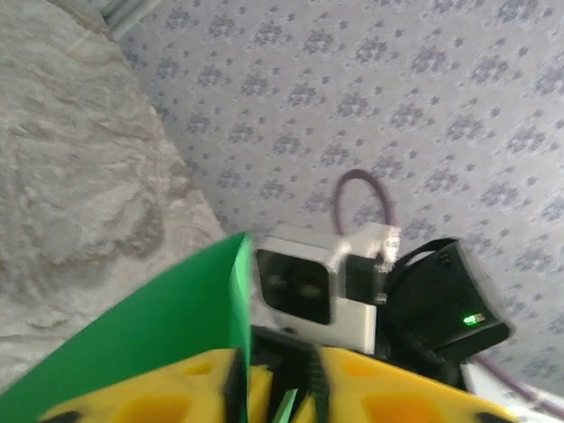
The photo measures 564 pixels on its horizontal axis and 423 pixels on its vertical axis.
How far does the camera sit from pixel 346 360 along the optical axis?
0.266ft

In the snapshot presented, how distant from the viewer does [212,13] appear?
72.1 centimetres

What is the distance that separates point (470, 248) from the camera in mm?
676

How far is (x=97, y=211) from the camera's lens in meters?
0.51

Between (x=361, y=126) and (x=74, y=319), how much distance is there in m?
0.50

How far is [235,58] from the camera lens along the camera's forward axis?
0.73 meters

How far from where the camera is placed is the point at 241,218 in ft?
2.60

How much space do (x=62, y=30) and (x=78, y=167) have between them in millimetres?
241

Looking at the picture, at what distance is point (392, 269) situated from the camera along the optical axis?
0.929 feet

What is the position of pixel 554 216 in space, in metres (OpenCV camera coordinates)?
(0.403, 0.008, 0.627)

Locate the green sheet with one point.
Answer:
(138, 351)

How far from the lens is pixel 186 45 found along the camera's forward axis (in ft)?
2.46

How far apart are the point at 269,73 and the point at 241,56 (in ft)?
0.19

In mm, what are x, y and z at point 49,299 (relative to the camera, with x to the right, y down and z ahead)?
(-231, 87, 409)

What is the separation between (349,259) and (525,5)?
577mm

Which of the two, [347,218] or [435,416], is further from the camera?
[347,218]

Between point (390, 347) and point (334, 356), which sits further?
point (390, 347)

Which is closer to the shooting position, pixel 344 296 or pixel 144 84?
pixel 344 296
